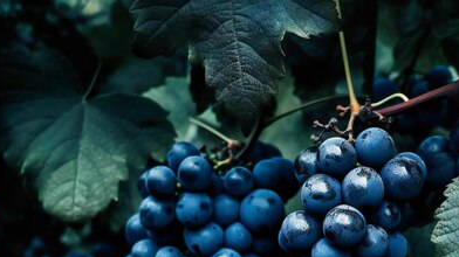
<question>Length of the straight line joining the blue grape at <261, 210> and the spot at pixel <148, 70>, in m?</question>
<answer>Approximately 0.17 metres</answer>
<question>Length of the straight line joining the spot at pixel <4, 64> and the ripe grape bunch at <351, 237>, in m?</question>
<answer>Approximately 0.24 metres</answer>
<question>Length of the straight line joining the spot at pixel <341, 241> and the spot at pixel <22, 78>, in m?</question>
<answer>Approximately 0.23 metres</answer>
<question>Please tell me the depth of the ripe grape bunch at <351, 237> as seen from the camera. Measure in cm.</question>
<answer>Approximately 39 centimetres</answer>
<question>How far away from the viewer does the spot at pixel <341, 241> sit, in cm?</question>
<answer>Approximately 39 centimetres</answer>
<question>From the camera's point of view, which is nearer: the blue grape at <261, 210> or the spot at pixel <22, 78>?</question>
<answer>The blue grape at <261, 210></answer>
